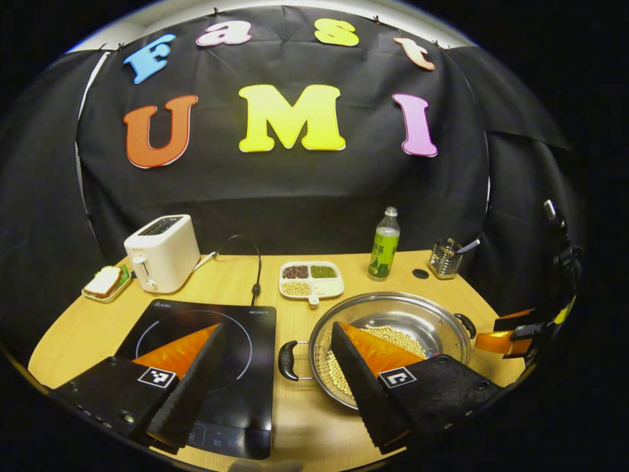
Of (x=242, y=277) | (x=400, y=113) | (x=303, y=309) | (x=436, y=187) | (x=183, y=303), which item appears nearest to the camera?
(x=183, y=303)

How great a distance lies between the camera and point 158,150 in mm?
511

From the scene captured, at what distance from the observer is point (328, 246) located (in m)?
0.739

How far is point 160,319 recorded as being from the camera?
272 millimetres

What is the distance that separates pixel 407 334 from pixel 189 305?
0.408 meters

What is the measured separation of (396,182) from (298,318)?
0.598 meters

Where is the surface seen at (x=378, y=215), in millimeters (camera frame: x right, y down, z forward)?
(231, -83, 726)

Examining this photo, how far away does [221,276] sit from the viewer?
0.512 metres

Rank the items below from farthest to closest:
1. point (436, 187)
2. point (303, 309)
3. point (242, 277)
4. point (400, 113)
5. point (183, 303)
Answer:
point (436, 187), point (400, 113), point (242, 277), point (303, 309), point (183, 303)

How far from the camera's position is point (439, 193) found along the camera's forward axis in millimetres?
700

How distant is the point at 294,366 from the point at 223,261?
0.432m

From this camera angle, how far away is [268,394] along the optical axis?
0.181 metres

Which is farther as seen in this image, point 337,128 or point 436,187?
point 436,187

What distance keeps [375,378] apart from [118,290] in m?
0.603

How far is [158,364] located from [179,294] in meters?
0.436

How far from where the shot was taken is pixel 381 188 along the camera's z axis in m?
0.690

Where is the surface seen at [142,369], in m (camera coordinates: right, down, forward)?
(-0.077, 0.072, 0.052)

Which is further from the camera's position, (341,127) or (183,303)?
(341,127)

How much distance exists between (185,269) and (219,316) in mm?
249

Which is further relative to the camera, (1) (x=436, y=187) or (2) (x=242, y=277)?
(1) (x=436, y=187)

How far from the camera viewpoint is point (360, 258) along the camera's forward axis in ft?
2.037

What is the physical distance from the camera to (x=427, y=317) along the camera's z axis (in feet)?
1.050

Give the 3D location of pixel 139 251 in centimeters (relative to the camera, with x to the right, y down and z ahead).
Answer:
(-38.1, 3.8, 34.3)
